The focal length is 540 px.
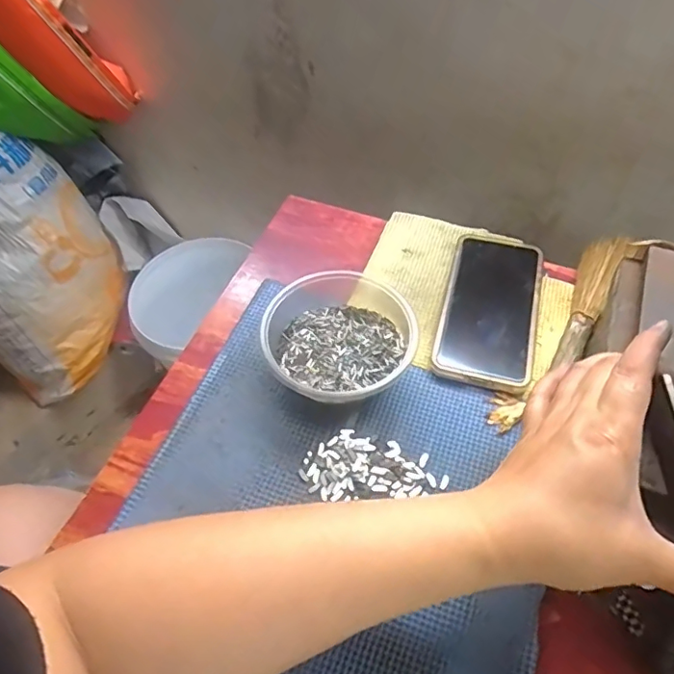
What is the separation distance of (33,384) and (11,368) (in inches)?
2.08

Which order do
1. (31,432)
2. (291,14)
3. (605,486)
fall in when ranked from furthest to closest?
(31,432)
(291,14)
(605,486)

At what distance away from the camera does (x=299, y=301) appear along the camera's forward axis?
43.6 centimetres

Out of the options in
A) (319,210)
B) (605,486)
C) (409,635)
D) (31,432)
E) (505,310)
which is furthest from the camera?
(31,432)

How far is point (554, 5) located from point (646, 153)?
16.9cm

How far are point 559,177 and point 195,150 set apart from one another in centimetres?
66.6

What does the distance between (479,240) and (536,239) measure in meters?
0.21

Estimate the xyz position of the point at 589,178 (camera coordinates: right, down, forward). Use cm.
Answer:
(27.5, -17.2, 59.0)

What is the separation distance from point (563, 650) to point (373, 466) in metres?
0.16

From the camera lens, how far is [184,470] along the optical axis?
1.284 ft

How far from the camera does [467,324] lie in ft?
1.46

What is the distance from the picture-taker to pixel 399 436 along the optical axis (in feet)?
1.31

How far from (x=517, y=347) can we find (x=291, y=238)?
0.794ft

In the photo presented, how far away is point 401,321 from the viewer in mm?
424

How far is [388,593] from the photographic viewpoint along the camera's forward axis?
257 mm

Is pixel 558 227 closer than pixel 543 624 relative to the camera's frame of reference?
No

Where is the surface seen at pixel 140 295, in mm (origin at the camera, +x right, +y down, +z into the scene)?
(-388, -83, 1071)

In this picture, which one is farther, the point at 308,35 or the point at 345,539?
the point at 308,35

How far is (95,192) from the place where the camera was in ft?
3.71

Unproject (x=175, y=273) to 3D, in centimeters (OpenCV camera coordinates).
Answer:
(-32.5, -12.7, 109.4)

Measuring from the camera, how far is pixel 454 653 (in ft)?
1.04

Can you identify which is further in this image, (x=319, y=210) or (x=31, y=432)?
(x=31, y=432)

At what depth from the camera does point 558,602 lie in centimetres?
34.1
